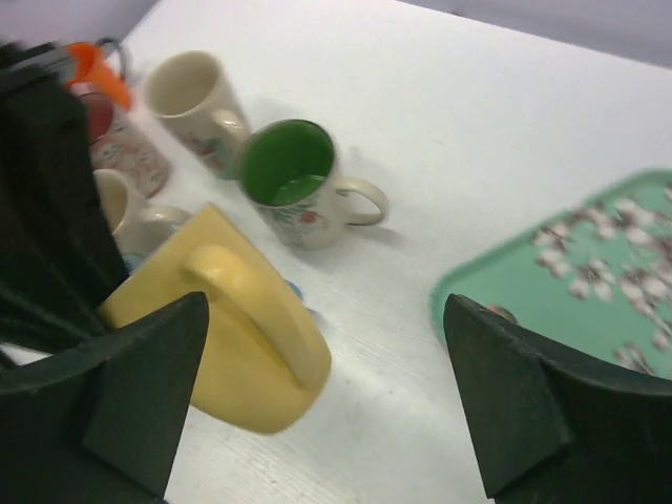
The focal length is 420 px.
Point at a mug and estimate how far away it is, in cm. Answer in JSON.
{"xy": [292, 183], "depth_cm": 51.0}
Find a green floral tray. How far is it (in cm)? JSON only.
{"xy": [584, 278], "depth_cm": 40.8}
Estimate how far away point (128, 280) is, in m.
0.161
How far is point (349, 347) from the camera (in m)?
0.432
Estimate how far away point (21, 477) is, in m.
0.064
